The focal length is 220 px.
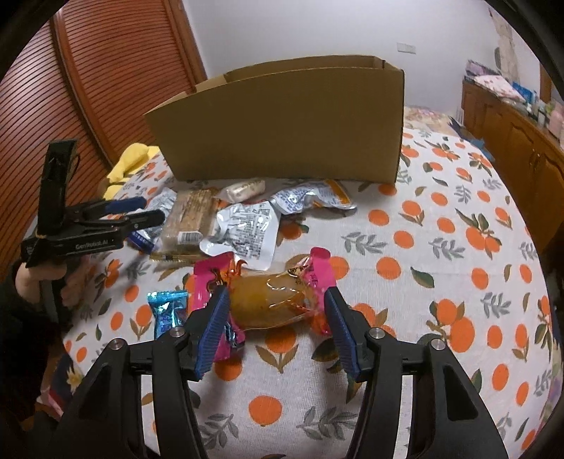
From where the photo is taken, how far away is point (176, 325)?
138mm

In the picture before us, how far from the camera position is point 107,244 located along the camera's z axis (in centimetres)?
15.0

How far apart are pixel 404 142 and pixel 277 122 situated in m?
0.20

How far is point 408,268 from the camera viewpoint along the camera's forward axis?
0.467ft

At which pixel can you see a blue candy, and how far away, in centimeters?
[167, 311], 14.5 centimeters

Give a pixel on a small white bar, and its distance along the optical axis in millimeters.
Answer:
[245, 189], 217 millimeters

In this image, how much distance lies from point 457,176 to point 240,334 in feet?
0.94

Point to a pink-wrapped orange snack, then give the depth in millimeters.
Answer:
(268, 300), 119 millimeters

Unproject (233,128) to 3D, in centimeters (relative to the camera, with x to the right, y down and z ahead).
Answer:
(-4.5, -11.1, 20.8)

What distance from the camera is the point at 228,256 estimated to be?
0.15 metres

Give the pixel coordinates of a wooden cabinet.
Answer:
(522, 141)

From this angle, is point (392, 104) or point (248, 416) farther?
point (392, 104)

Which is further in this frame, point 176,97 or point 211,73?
point 211,73

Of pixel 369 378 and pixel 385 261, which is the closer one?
pixel 369 378

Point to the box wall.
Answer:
(282,124)

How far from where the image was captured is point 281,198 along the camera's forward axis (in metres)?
0.20

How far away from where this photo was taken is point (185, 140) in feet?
0.78

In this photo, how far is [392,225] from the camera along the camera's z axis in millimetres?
172

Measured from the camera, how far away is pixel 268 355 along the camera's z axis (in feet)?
0.41

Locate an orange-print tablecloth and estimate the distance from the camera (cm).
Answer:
(423,247), 14.9 cm

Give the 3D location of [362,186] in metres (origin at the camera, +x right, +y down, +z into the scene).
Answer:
(0.090, -0.050, 0.212)

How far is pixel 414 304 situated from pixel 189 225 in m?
0.20

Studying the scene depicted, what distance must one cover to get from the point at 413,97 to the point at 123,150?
2216 millimetres
